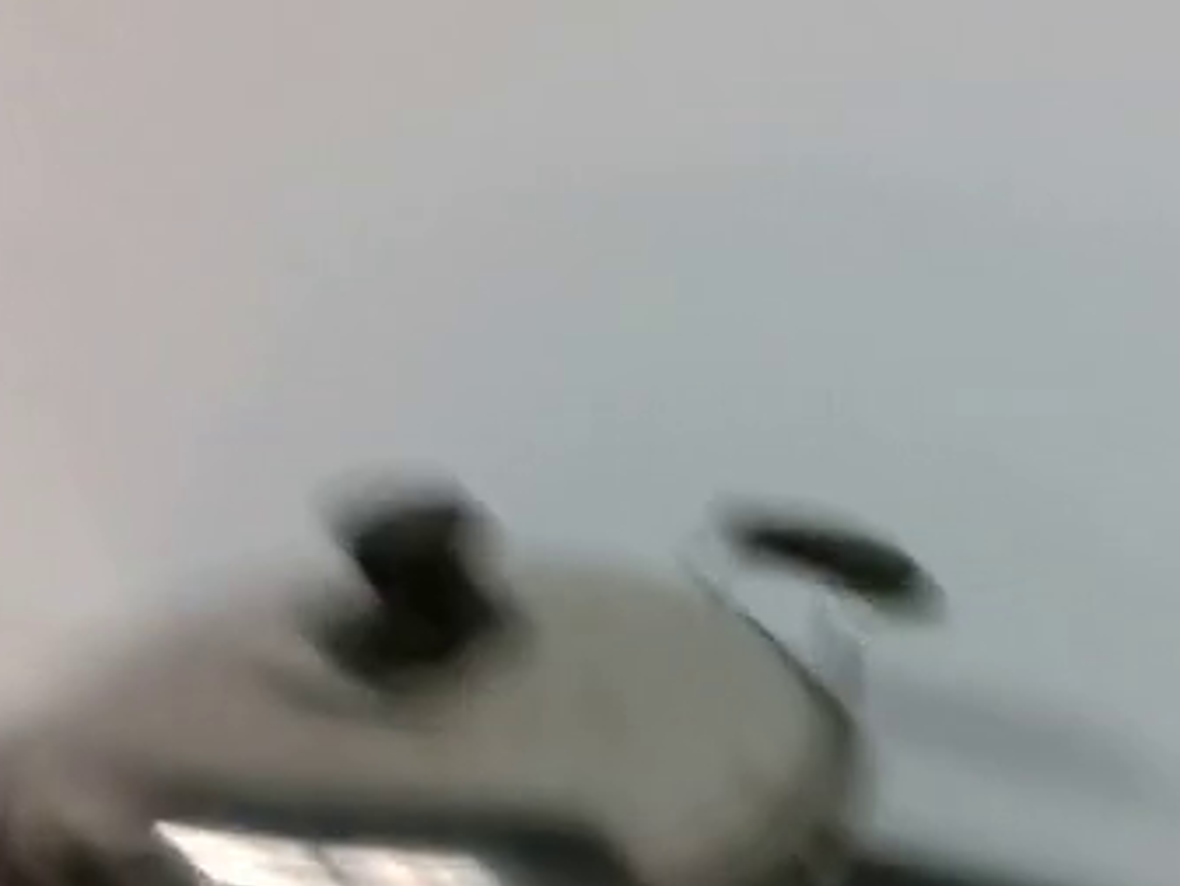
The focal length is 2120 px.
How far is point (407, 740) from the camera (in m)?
0.520
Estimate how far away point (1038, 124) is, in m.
0.678
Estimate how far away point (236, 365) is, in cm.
88.8
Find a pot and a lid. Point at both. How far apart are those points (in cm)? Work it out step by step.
Pot: at (449, 842), depth ≈ 47.8 cm
Lid: at (449, 765), depth ≈ 51.0 cm
Offset across the image ≈ 1.7 cm
Depth offset = 51.0 - 47.8 = 3.2 cm
Total distance = sqrt(offset across the image^2 + depth offset^2) = sqrt(1.7^2 + 3.2^2) = 3.6 cm
